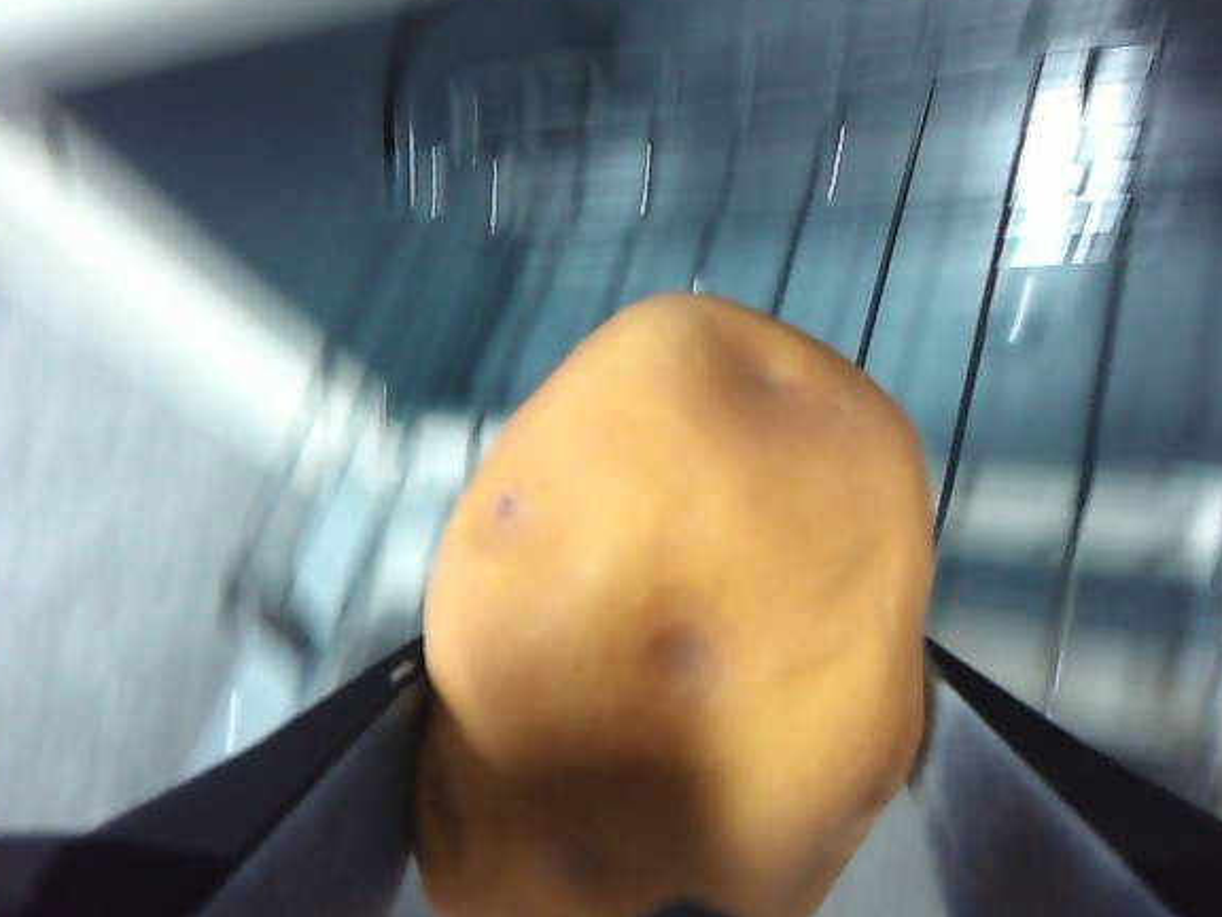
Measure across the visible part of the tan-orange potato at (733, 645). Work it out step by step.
Actual span ~ 5.2 cm
Edge pixels: (426, 633), (922, 653)
Span in pixels = sqrt((922 - 426)**2 + (653 - 633)**2) = 496 px
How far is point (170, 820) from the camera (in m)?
0.081
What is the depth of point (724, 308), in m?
0.107
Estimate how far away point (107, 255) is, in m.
0.223
